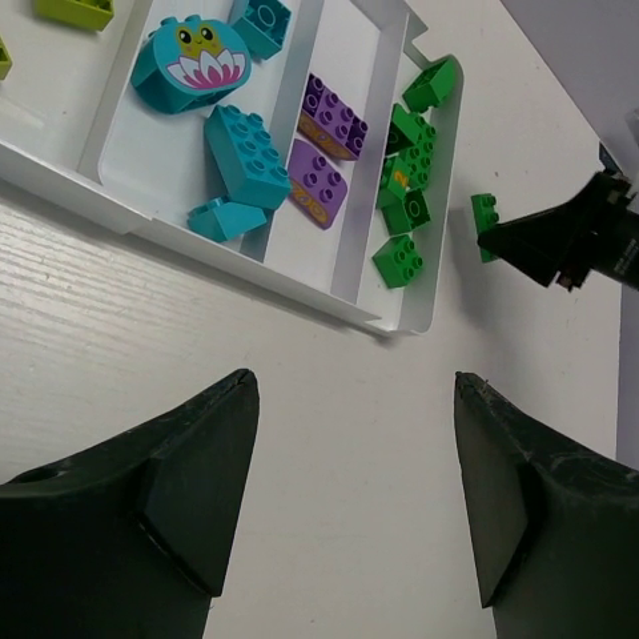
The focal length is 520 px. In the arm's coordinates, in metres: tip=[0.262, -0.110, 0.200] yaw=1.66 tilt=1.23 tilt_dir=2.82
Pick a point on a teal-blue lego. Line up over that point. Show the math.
Teal-blue lego: at (252, 167)
Going straight down, the gripper lands at: (101, 392)
Gap right in the image: about 0.048 m
Gap up in the image: about 0.126 m
Image right, in the arm's axes = (cos(yaw), sin(yaw)) = (cos(1.66), sin(1.66)) = (-0.089, 0.996)
Image up, in the arm's axes = (-sin(yaw), cos(yaw)) = (-0.996, -0.089)
Move = gap right * image right + gap up * image up = 0.048 * (-0.089, 0.996) + 0.126 * (-0.996, -0.089) = (-0.130, 0.037) m
Goal = tip + move = (0.262, -0.110) + (-0.130, 0.037) = (0.132, -0.073) m
Length of the move = sqrt((-0.130)^2 + 0.037^2) = 0.135 m
Lined up already (within 0.02 m)? 0.135 >= 0.02, so no
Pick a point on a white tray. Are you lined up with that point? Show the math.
White tray: at (65, 129)
Going straight down, the gripper lands at: (101, 392)
Gap right in the image: about -0.032 m
Gap up in the image: about 0.134 m
Image right, in the arm's axes = (cos(yaw), sin(yaw)) = (cos(1.66), sin(1.66)) = (-0.089, 0.996)
Image up, in the arm's axes = (-sin(yaw), cos(yaw)) = (-0.996, -0.089)
Move = gap right * image right + gap up * image up = -0.032 * (-0.089, 0.996) + 0.134 * (-0.996, -0.089) = (-0.131, -0.044) m
Goal = tip + move = (0.262, -0.110) + (-0.131, -0.044) = (0.131, -0.154) m
Length of the move = sqrt((-0.131)^2 + (-0.044)^2) = 0.138 m
Lined up (within 0.02 m)? 0.138 >= 0.02, so no
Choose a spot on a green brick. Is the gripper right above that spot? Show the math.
Green brick: at (400, 265)
Going straight down, the gripper lands at: (101, 392)
Gap right in the image: about 0.208 m
Gap up in the image: about 0.107 m
Image right, in the arm's axes = (cos(yaw), sin(yaw)) = (cos(1.66), sin(1.66)) = (-0.089, 0.996)
Image up, in the arm's axes = (-sin(yaw), cos(yaw)) = (-0.996, -0.089)
Move = gap right * image right + gap up * image up = 0.208 * (-0.089, 0.996) + 0.107 * (-0.996, -0.089) = (-0.125, 0.198) m
Goal = tip + move = (0.262, -0.110) + (-0.125, 0.198) = (0.137, 0.088) m
Length of the move = sqrt((-0.125)^2 + 0.198^2) = 0.234 m
Lined up (within 0.02 m)? 0.234 >= 0.02, so no
